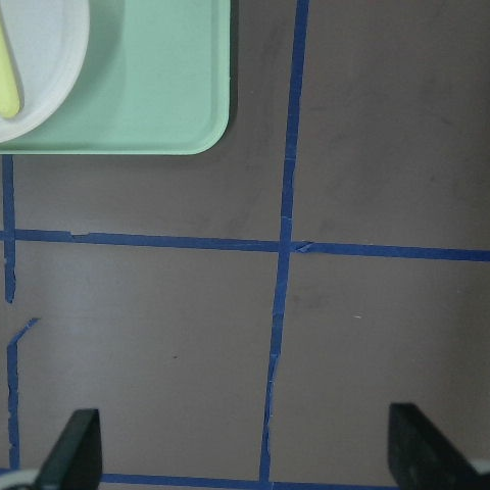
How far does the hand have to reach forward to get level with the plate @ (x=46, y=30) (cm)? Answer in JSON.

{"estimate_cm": 24.7}

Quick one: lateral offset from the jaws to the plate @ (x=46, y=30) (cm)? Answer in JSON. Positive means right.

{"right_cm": -14.4}

